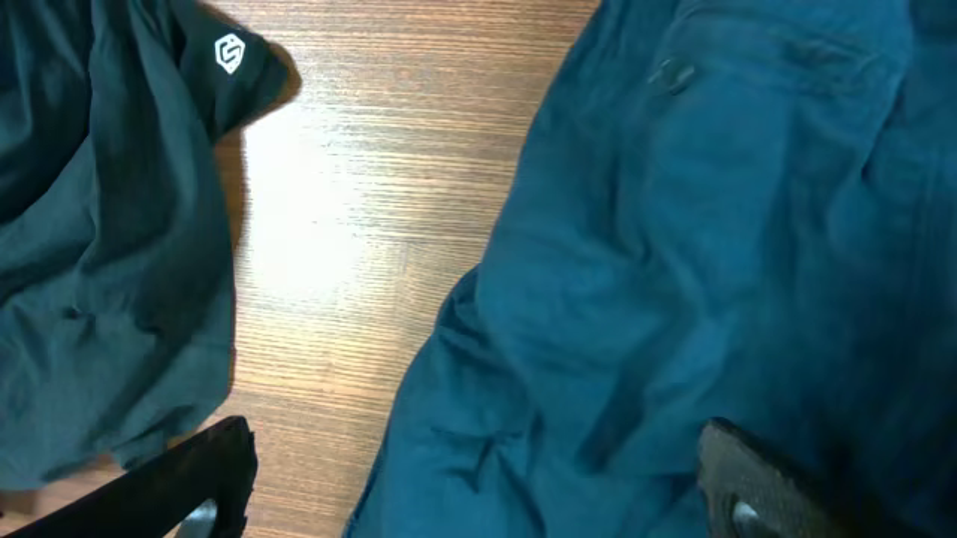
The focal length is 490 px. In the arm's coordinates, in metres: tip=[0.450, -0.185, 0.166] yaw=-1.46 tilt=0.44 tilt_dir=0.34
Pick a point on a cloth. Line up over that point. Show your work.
Cloth: pixel (124, 96)
Where the gripper would land: (510, 322)
Offset right in the picture ≈ -0.194 m
Offset up in the picture ≈ 0.115 m
Picture right, in the arm's axes = (cos(yaw), sin(yaw)) = (cos(-1.46), sin(-1.46)) = (0.111, -0.994)
Picture up, in the arm's axes = (-sin(yaw), cos(yaw)) = (0.994, 0.111)
Move = offset right × picture right + offset up × picture up = -0.194 × (0.111, -0.994) + 0.115 × (0.994, 0.111) = (0.093, 0.206) m
New position = tip + move = (0.450, -0.185) + (0.093, 0.206) = (0.543, 0.021) m
Length of the move = √(0.093² + 0.206²) = 0.226 m
Lined up before moving (within 0.02 m)? 0.226 ≥ 0.02, so no
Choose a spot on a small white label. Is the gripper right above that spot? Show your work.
Small white label: pixel (231, 47)
Where the gripper would land: (510, 322)
Offset right in the picture ≈ -0.150 m
Offset up in the picture ≈ 0.146 m
Picture right, in the arm's axes = (cos(yaw), sin(yaw)) = (cos(-1.46), sin(-1.46)) = (0.111, -0.994)
Picture up, in the arm's axes = (-sin(yaw), cos(yaw)) = (0.994, 0.111)
Move = offset right × picture right + offset up × picture up = -0.150 × (0.111, -0.994) + 0.146 × (0.994, 0.111) = (0.128, 0.165) m
New position = tip + move = (0.450, -0.185) + (0.128, 0.165) = (0.578, -0.020) m
Length of the move = √(0.128² + 0.165²) = 0.209 m
Lined up (within 0.02 m)? 0.209 ≥ 0.02, so no
